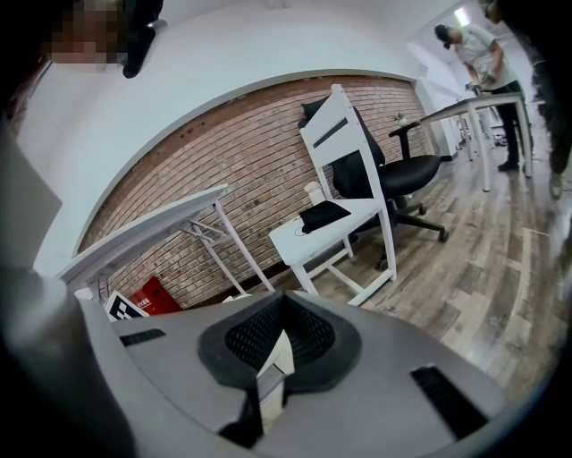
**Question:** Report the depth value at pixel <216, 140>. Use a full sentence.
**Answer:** Relative to the camera, pixel <216, 140> sits at a depth of 823 mm.

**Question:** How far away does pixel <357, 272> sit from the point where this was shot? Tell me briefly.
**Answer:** The camera depth at pixel <357, 272> is 692 mm.

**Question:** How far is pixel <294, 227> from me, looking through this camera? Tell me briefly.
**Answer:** The z-distance from the camera to pixel <294, 227> is 574 mm.

